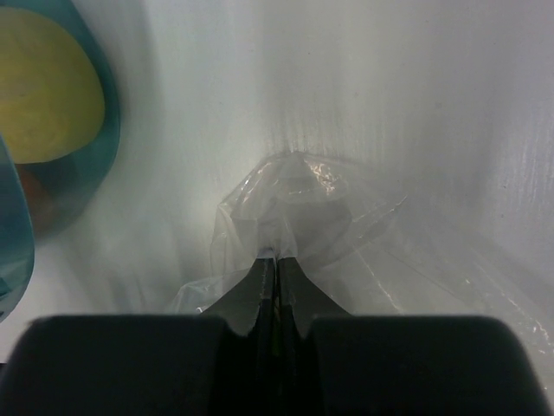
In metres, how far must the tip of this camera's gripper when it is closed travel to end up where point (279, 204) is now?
0.02

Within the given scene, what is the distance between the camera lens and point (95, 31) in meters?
0.15

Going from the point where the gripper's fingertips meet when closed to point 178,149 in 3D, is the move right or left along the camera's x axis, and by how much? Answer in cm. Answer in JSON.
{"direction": "left", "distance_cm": 4.6}

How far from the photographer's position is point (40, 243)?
0.758 feet

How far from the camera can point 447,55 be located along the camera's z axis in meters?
0.11

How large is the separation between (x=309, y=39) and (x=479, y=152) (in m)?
0.07

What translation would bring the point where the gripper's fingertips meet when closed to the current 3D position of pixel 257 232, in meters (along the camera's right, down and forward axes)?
(-0.009, -0.010, 0.007)

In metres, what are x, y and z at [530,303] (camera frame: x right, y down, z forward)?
(0.091, 0.033, 0.122)

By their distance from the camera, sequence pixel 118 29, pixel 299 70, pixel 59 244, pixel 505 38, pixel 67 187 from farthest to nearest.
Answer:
1. pixel 59 244
2. pixel 67 187
3. pixel 118 29
4. pixel 299 70
5. pixel 505 38

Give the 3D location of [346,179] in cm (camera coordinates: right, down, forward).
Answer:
(2.6, -1.2, 13.2)

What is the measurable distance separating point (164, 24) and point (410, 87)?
10.3 cm

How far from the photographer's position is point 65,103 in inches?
5.24

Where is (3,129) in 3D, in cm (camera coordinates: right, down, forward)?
(-10.0, -3.0, 12.2)

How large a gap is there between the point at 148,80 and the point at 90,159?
2.42 inches

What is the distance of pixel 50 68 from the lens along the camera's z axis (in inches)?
4.98

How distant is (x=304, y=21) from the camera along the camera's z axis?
4.69 inches

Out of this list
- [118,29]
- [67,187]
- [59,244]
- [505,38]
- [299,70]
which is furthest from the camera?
[59,244]

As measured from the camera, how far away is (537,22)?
0.315 feet

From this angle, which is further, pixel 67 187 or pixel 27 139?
pixel 67 187

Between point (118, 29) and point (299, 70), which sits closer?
point (299, 70)

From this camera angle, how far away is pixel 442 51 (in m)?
0.11

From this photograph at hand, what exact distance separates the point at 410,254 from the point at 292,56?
0.09 m

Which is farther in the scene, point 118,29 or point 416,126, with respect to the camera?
point 118,29

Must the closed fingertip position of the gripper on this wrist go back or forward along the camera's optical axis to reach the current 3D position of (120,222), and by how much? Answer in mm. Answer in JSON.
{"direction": "forward", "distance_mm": 43}

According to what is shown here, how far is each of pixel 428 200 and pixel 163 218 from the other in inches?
5.07

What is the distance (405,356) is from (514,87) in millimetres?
106

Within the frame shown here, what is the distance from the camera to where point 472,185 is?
117 millimetres
